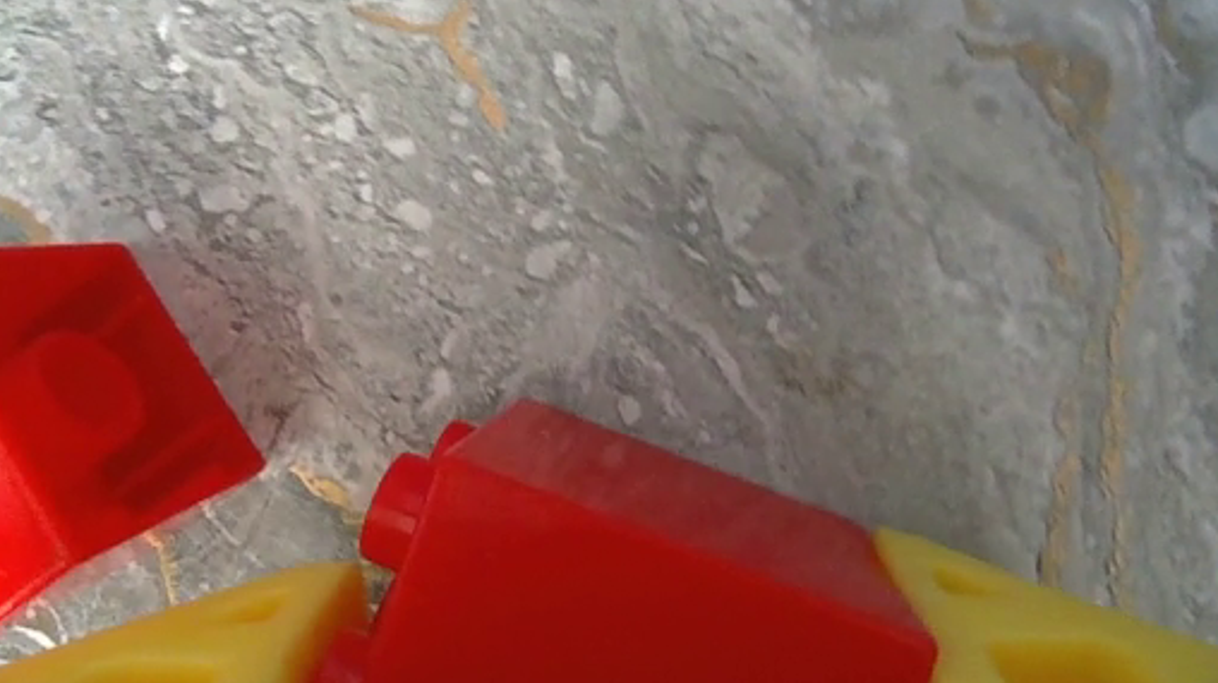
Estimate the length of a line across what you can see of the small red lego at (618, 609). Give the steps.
Actual size ≈ 4.1 cm
Endpoints: (380, 609), (912, 609)
Size in the image = 912 − 380 = 532 px
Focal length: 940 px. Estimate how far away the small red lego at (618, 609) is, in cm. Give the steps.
Depth = focal length × actual size / size in the image = 940 × 4.1 / 532 = 7.2 cm
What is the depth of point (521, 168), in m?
0.10
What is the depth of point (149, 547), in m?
0.11
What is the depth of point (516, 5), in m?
0.10
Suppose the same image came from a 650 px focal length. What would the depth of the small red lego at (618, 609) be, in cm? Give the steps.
Depth = focal length × actual size / size in the image = 650 × 4.1 / 532 = 5.0 cm
